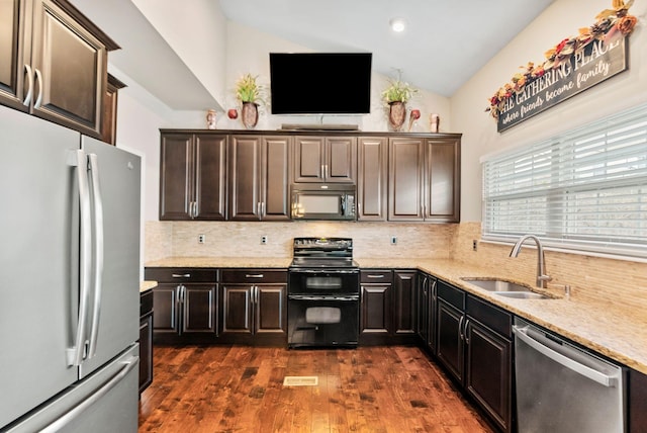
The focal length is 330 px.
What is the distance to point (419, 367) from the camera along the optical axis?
10.0 feet

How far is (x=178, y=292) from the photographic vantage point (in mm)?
3453

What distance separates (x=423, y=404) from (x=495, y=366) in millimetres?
700

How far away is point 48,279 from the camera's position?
1.14 meters

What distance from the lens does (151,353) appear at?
2445 millimetres

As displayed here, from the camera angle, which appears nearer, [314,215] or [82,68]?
[82,68]

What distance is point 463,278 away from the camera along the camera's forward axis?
112 inches

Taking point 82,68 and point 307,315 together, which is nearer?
point 82,68

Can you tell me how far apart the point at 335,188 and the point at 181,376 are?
2.36 meters

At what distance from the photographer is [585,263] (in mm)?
2127

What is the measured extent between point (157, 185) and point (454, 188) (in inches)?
135

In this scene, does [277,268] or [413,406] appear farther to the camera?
[277,268]

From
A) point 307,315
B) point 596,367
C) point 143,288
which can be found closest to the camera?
point 596,367

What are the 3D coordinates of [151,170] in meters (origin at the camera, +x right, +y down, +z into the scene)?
(-1.88, -0.50, 3.59)

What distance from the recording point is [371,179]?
383 cm

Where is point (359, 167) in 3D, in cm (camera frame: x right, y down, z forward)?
(42, -57, 381)

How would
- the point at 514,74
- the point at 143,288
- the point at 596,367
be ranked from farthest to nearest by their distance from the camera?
the point at 514,74 > the point at 143,288 > the point at 596,367

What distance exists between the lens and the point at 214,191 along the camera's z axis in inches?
148

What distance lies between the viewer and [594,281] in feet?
6.72

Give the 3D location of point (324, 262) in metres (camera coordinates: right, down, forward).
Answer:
(0.01, 0.53, 3.79)

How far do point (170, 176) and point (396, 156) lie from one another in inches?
103

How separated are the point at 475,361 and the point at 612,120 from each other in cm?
173

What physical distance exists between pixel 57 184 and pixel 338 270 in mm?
2625
